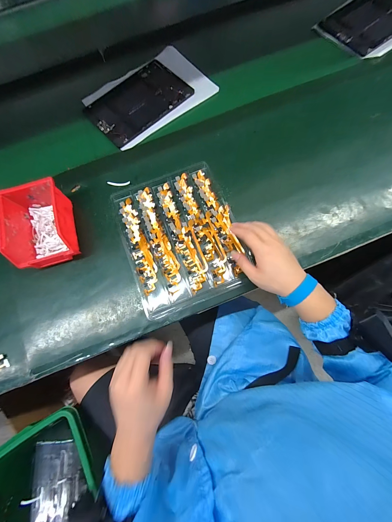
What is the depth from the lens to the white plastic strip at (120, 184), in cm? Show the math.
Opposite edges: (106, 183), (130, 182)
Physical size parallel to the image plane ~ 5.1 cm
Size in pixels = sqrt((130 - 106)**2 + (183 - 182)**2) = 24 px
Focal length ~ 210 px
Depth = focal length * physical size / size in pixels = 210 * 5.1 / 24 = 44.6 cm
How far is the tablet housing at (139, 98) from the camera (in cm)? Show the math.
Opposite edges: (99, 130), (174, 74)
Physical size parallel to the image plane ~ 23.0 cm
Size in pixels = sqrt((174 - 99)**2 + (130 - 74)**2) = 94 px
Depth = focal length * physical size / size in pixels = 210 * 23.0 / 94 = 51.4 cm
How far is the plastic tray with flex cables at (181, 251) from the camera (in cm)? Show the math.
Opposite edges: (158, 179), (201, 299)
Physical size parallel to the image plane ~ 25.5 cm
Size in pixels = sqrt((201 - 158)**2 + (299 - 179)**2) = 127 px
Depth = focal length * physical size / size in pixels = 210 * 25.5 / 127 = 42.2 cm
